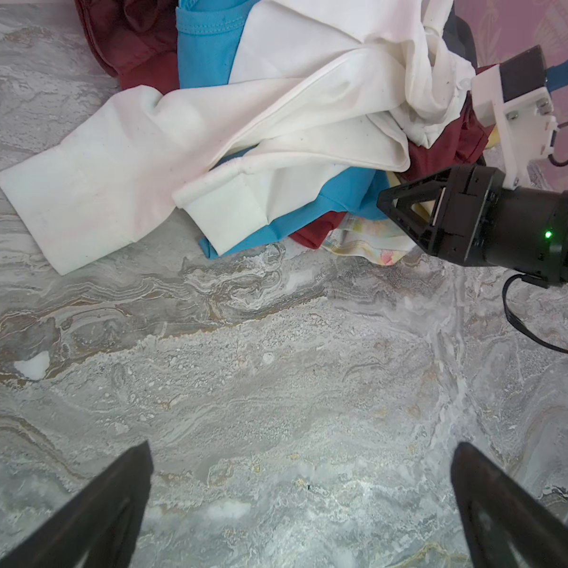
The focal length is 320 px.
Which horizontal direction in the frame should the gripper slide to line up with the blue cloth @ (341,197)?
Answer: Right.
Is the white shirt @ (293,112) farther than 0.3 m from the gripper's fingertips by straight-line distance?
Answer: No.
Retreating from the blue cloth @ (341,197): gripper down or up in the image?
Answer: Down.
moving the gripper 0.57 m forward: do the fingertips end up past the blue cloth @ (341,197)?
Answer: Yes.
